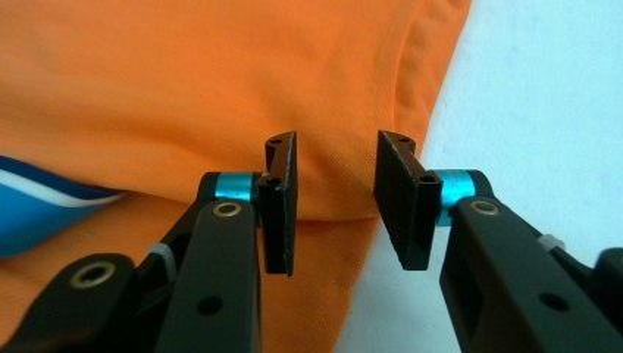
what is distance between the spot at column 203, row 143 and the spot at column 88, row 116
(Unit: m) 0.045 metres
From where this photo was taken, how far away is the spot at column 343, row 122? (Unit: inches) 4.8 inches
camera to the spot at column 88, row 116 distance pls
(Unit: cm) 11.9 centimetres
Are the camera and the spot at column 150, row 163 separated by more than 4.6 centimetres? Yes
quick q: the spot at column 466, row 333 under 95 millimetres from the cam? Yes
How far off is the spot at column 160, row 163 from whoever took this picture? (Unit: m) 0.112 metres
